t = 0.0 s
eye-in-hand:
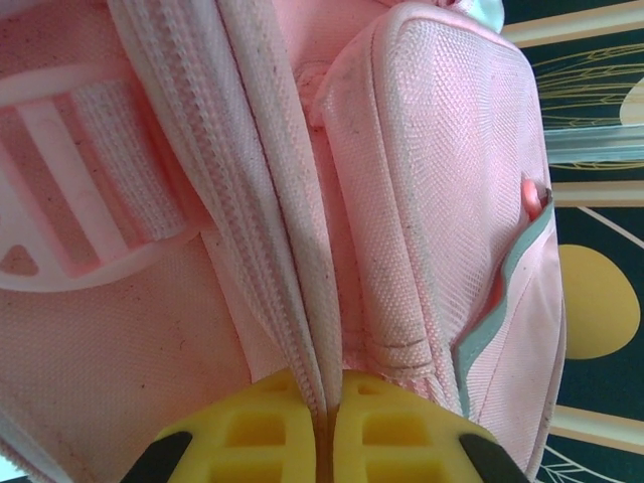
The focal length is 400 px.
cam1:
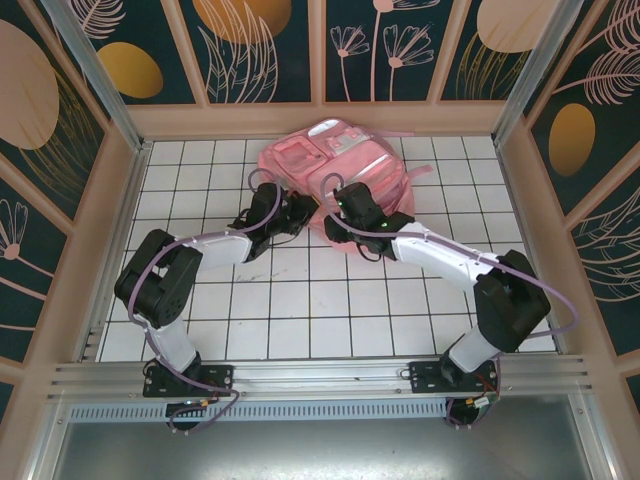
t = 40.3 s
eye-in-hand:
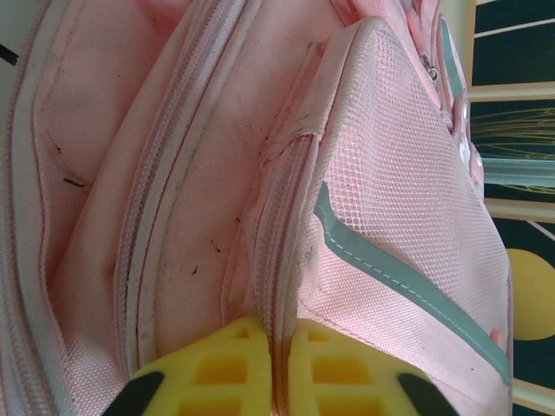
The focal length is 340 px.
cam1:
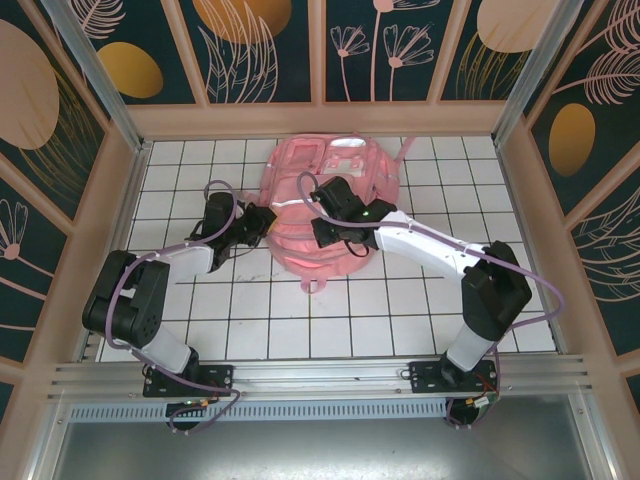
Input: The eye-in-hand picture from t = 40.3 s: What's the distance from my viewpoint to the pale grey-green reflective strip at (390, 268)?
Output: 12 cm
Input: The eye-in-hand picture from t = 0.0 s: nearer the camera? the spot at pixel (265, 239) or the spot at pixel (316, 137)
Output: the spot at pixel (265, 239)
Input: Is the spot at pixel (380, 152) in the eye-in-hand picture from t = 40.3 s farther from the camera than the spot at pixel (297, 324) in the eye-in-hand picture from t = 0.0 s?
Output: yes
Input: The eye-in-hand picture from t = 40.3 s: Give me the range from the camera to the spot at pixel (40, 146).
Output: 10 cm
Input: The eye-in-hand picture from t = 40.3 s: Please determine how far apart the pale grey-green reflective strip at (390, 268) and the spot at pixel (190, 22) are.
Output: 10 cm
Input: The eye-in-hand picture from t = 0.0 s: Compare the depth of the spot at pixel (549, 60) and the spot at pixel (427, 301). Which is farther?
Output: the spot at pixel (549, 60)
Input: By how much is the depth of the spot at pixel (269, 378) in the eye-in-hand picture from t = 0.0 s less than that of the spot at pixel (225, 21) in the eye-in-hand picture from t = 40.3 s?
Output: 2 cm
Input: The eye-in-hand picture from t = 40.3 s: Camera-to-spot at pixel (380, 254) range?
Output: 12 cm
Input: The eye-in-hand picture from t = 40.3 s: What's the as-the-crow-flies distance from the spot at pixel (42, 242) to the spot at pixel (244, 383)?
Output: 7 cm
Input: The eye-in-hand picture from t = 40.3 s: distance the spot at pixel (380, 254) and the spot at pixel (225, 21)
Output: 9 cm
